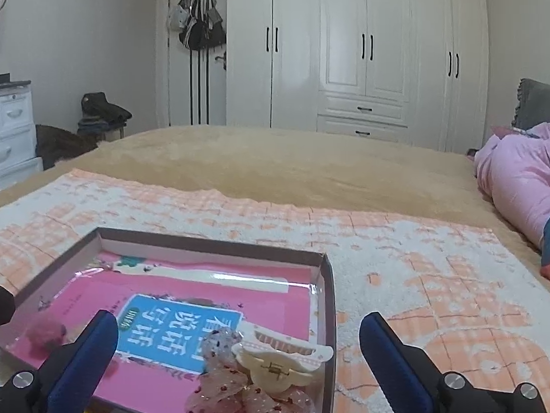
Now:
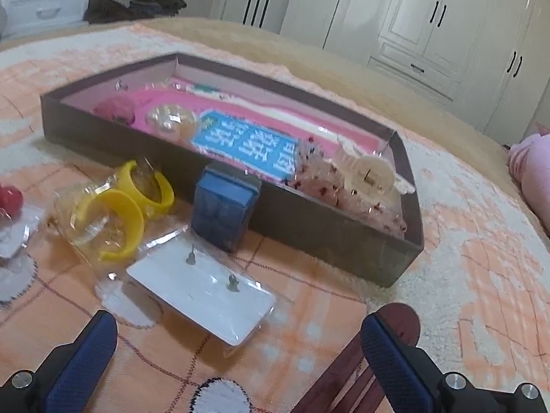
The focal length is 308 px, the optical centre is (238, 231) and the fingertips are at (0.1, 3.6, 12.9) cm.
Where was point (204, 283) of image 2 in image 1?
out of view
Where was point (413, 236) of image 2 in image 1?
out of view
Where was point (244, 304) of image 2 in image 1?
out of view
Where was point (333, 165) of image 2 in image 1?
[237, 358]
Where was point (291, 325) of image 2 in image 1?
out of view
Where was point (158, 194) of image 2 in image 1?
out of view
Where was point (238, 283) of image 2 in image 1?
out of view
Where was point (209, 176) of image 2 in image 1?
out of view
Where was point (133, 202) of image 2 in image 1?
out of view
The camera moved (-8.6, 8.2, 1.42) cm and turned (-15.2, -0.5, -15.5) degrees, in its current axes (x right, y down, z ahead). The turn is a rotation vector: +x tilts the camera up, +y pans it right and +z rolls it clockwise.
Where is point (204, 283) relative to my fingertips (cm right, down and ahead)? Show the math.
Match in image 1: out of view, so can't triangulate
Depth by eye ≈ 13.9 cm
Right of the camera = (x - centre x) · depth / focal length = (204 - 238) · 13.9 / 308 = -1.5 cm
Down from the camera = (y - centre y) · depth / focal length = (283 - 231) · 13.9 / 308 = 2.3 cm
From the fingertips = (right, down, depth) - fingertips = (-1.5, 2.3, 13.9) - (0.1, 3.6, 12.9) = (-1.6, -1.3, 1.0) cm
Between the fingers? maybe
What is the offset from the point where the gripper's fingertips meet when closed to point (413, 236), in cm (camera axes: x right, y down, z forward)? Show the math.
Match in image 1: out of view, so can't triangulate
Depth by eye ≈ 17.7 cm
Right of the camera ≈ 11.3 cm
Down from the camera ≈ 0.4 cm
From the fingertips = (right, down, depth) - fingertips = (11.3, 0.4, 17.7) - (0.1, 3.6, 12.9) = (11.2, -3.2, 4.8) cm
Between the fingers? no
